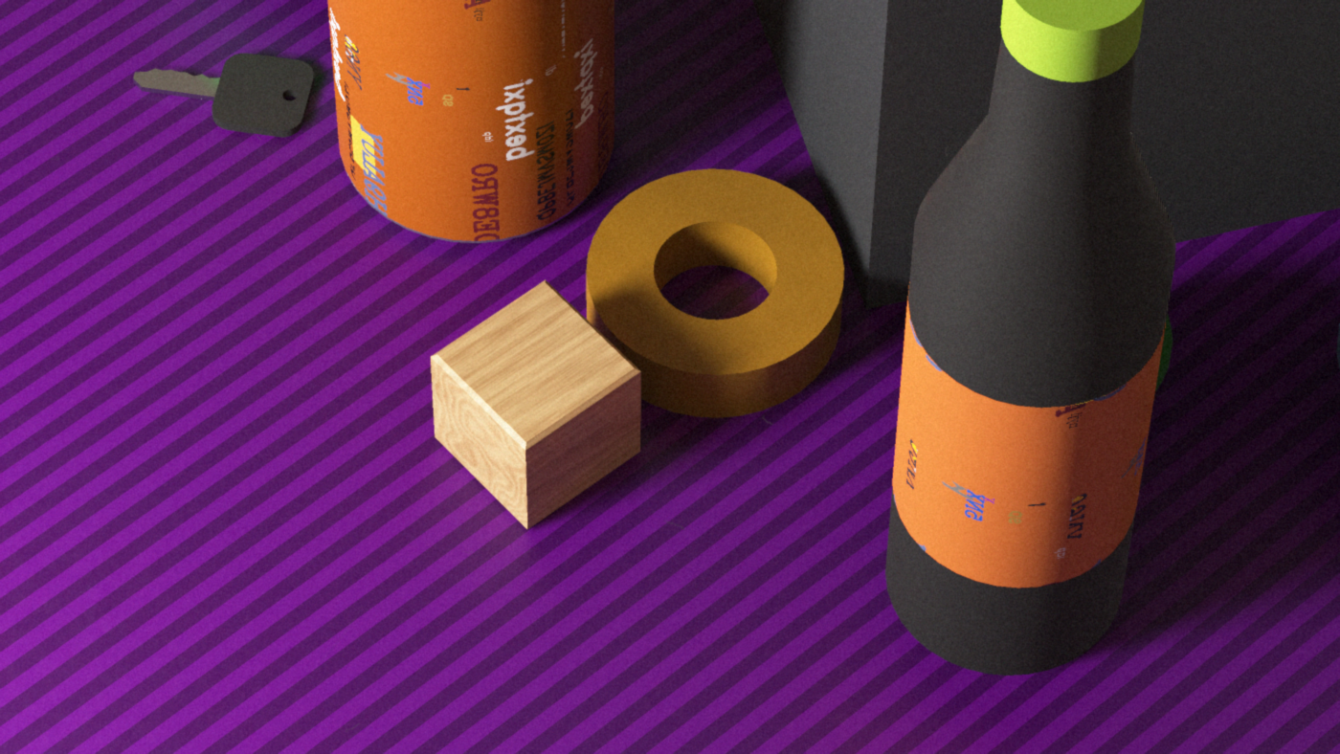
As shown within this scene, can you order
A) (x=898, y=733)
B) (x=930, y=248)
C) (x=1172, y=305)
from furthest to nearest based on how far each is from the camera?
(x=1172, y=305) → (x=898, y=733) → (x=930, y=248)

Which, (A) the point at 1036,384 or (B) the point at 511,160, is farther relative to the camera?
(B) the point at 511,160

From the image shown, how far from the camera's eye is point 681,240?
1.228m

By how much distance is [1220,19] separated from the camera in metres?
1.173

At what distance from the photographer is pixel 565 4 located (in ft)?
3.855

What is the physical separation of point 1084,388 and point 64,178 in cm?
32.1

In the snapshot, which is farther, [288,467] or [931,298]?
[288,467]

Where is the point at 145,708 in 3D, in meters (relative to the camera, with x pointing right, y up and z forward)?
(-0.130, -0.082, 1.159)

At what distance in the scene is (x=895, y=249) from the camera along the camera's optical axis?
1.214 m

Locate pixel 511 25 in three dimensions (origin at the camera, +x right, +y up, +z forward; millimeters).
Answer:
(-39, 88, 1170)

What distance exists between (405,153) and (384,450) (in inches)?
3.04

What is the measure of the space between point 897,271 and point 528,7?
0.127 meters

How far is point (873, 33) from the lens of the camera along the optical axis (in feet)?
3.788

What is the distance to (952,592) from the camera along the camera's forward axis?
3.754 ft

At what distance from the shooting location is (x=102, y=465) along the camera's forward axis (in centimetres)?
120.1

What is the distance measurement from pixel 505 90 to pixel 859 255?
10.6cm

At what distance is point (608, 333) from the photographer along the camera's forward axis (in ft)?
3.959

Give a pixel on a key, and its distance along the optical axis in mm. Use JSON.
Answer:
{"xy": [244, 92], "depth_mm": 1270}
